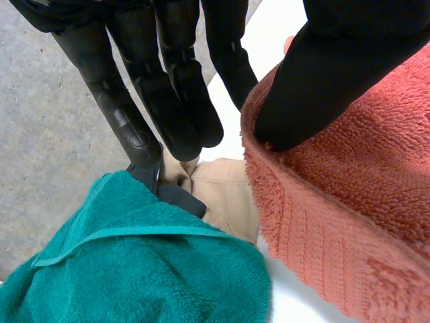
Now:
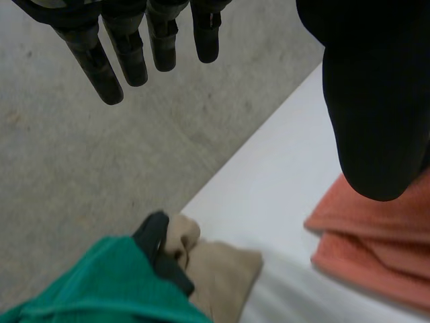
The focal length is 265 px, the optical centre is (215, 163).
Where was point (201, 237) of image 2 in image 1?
[201, 160]
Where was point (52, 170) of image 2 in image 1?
[18, 121]
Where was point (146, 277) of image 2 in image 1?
[152, 207]
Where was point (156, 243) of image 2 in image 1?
[155, 172]
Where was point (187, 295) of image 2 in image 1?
[199, 217]
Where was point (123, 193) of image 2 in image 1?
[107, 132]
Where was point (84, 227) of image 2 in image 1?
[76, 175]
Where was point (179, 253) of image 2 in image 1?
[182, 178]
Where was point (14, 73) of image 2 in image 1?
out of view
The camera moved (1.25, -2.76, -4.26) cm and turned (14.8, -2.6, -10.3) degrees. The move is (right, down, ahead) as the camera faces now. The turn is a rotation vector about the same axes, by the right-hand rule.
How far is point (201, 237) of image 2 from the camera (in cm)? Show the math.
Match in image 1: (201, 160)
Lens distortion: small
With the camera's turn undone = (201, 160) rotated by (-14.8, 2.6, 10.3) degrees = (207, 228)
Shift in y = 228 - 237 = -9 px, too small to triangulate
Depth by eye ≈ 48.1 cm
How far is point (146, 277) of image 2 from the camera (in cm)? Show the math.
Match in image 1: (152, 207)
Lens distortion: small
With the camera's turn undone = (152, 207) rotated by (-14.8, 2.6, 10.3) degrees = (147, 269)
Shift in y = 269 - 277 = -8 px, too small to triangulate
Depth by eye ≈ 30.8 cm
